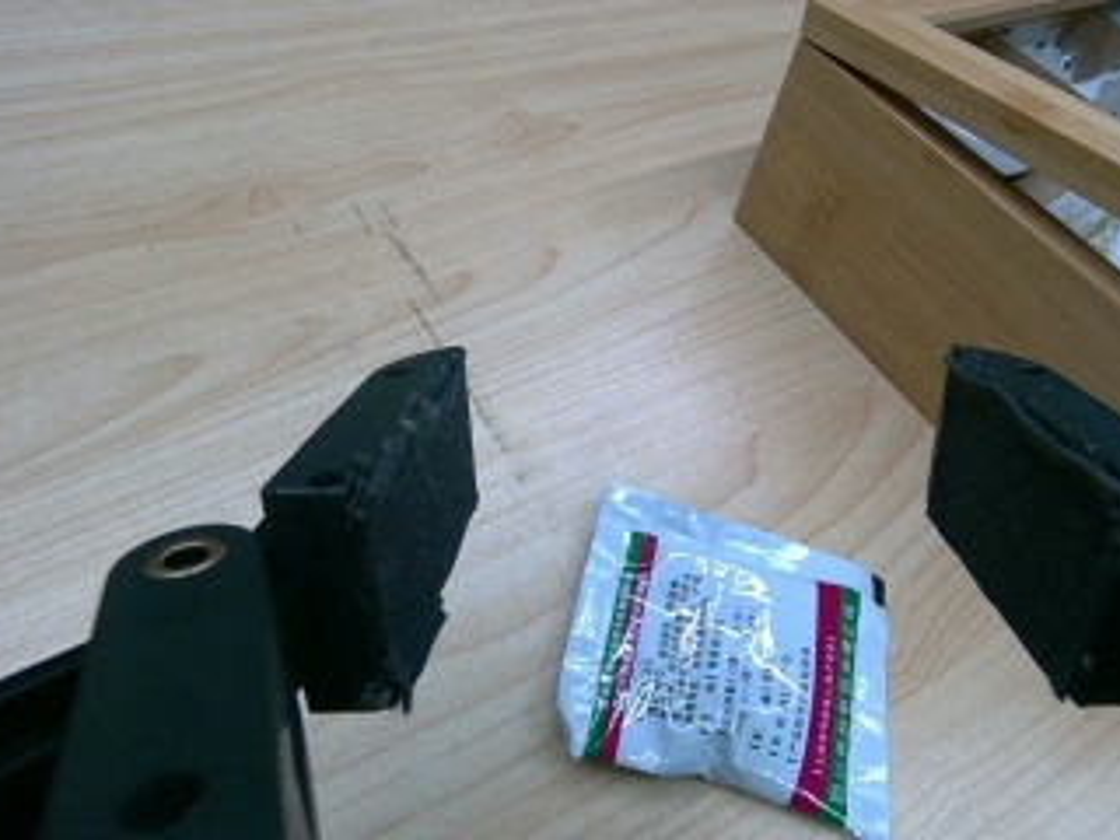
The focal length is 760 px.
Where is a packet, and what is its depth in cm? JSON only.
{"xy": [722, 663], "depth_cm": 17.7}
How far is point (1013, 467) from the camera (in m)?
0.089
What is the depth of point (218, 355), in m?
0.210
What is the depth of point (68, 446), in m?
0.185
